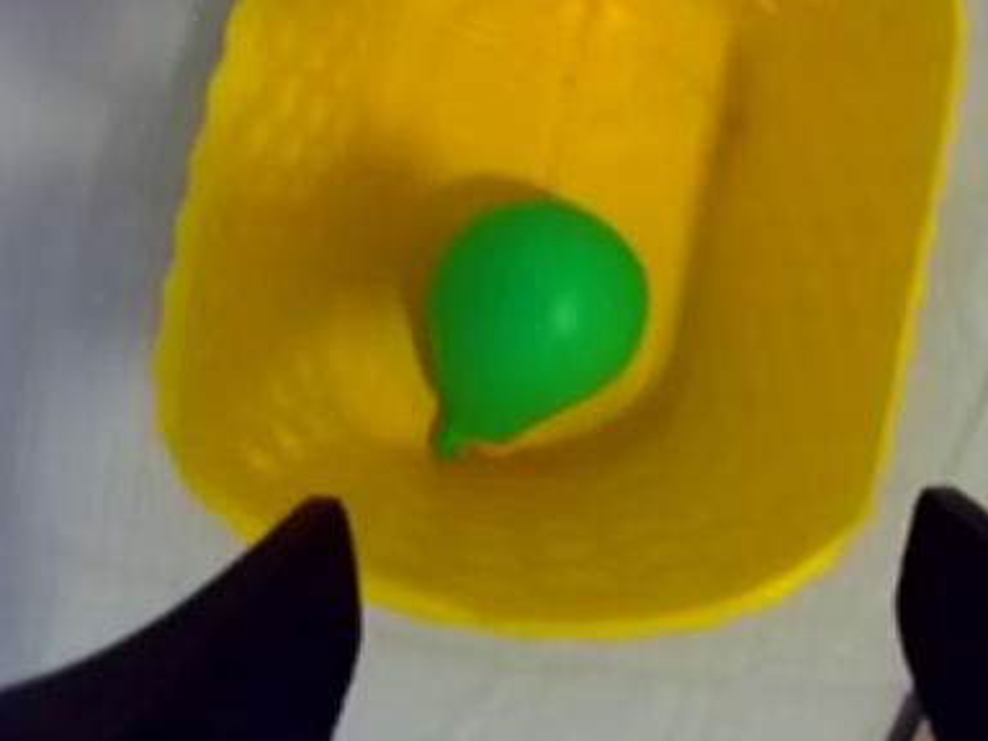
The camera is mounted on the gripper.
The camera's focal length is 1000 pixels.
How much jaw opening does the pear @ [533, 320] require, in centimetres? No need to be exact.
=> About 7 centimetres, judging by the image.
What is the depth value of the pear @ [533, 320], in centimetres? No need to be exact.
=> It's about 29 centimetres away.
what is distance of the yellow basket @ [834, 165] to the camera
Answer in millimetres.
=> It's about 299 millimetres away.
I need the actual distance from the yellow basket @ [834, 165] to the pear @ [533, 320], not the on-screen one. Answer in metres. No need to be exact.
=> Around 0.10 metres.
